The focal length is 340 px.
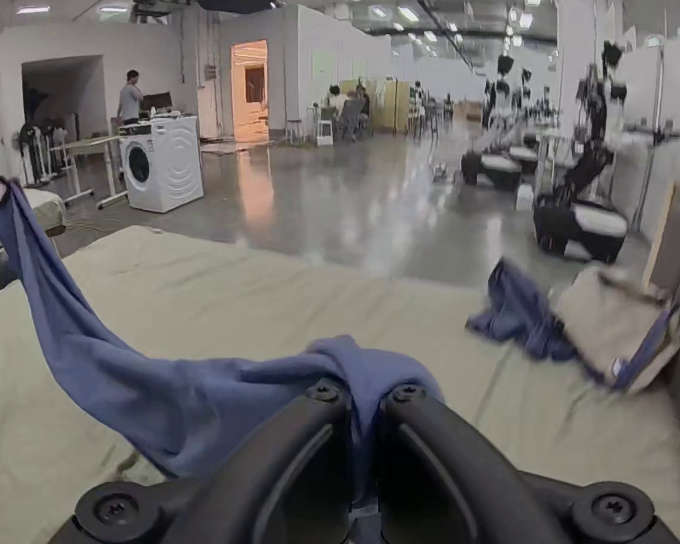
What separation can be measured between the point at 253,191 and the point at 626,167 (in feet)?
13.210

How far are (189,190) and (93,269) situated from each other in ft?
7.616

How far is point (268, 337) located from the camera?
2.496 ft

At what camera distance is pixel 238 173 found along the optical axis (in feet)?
13.995

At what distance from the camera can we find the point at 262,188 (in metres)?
3.641

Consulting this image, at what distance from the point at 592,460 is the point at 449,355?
14.33 inches

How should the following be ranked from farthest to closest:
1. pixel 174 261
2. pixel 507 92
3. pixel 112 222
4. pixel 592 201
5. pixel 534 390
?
pixel 507 92 → pixel 112 222 → pixel 592 201 → pixel 174 261 → pixel 534 390

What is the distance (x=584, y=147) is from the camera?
184.7cm

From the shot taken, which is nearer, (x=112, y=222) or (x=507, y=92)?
(x=112, y=222)

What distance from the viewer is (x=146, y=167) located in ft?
9.071

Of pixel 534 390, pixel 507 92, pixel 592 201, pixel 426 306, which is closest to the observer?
pixel 534 390

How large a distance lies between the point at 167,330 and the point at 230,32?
790.8cm

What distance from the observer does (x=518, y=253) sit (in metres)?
2.179

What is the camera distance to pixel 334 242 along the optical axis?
2.399m

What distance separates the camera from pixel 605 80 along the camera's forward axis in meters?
1.487

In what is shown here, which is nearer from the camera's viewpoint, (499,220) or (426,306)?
(426,306)

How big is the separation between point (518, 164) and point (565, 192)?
1612mm

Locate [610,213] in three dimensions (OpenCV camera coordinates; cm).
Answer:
(192.1, -36.3, 189.9)

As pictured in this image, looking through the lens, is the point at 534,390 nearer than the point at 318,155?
Yes

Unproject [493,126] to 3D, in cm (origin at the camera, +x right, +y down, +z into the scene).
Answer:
(176.3, -164.7, 341.5)

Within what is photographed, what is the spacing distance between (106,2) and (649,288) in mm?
8904

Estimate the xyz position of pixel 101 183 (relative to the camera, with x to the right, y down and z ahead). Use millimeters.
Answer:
(-3473, -1167, 4064)

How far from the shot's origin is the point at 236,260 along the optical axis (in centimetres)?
109.8
